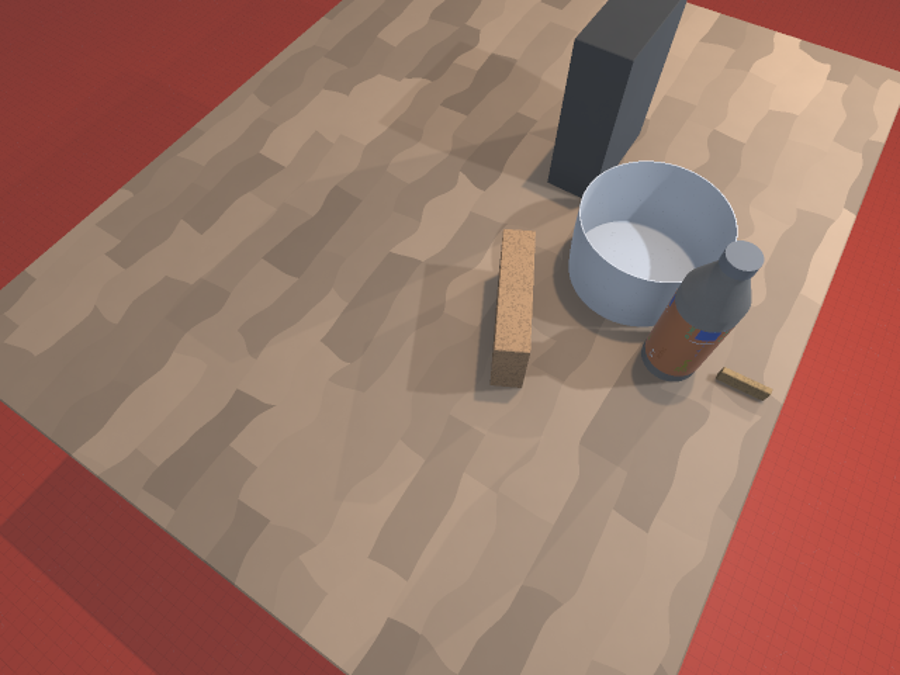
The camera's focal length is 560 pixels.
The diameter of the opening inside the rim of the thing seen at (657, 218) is 15.7 centimeters.
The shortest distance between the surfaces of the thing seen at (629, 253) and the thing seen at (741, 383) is 7.3 centimeters.
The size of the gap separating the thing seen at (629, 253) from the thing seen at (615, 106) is 3.1 centimeters.
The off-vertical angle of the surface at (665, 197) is 3 degrees.
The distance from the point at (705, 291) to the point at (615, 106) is 23.4 centimeters.
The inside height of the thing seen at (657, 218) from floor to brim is 9.4 centimeters.
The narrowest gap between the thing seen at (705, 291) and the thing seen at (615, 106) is 19.5 centimeters.
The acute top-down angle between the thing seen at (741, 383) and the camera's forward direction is 57 degrees.
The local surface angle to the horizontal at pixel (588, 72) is 90 degrees.
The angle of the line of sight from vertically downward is 28 degrees.
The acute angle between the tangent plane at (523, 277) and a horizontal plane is 0 degrees.
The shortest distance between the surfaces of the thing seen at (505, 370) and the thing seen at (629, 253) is 4.5 centimeters.
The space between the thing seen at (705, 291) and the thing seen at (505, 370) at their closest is 12.7 centimeters.
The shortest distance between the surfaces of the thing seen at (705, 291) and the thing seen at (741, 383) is 2.1 centimeters.
